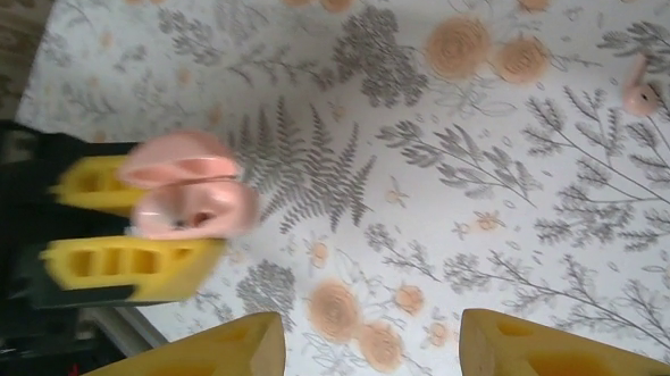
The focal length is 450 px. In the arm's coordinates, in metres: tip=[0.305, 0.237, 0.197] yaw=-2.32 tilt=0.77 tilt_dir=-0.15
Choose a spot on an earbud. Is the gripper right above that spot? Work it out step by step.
Earbud: pixel (639, 97)
Where the gripper would land: (522, 271)
Error right in the image ≈ 0.068 m
Error up in the image ≈ 0.090 m
Image right, in the arm's axes = (cos(yaw), sin(yaw)) = (cos(-2.32), sin(-2.32)) = (-0.681, -0.732)
Image up, in the arm's axes = (-sin(yaw), cos(yaw)) = (0.732, -0.681)
Move = error right × image right + error up × image up = 0.068 × (-0.681, -0.732) + 0.090 × (0.732, -0.681) = (0.020, -0.111) m
Target = tip + move = (0.305, 0.237) + (0.020, -0.111) = (0.325, 0.126) m
Distance to move = √(0.020² + (-0.111)²) = 0.113 m
Lined up (within 0.02 m)? 0.113 ≥ 0.02, so no
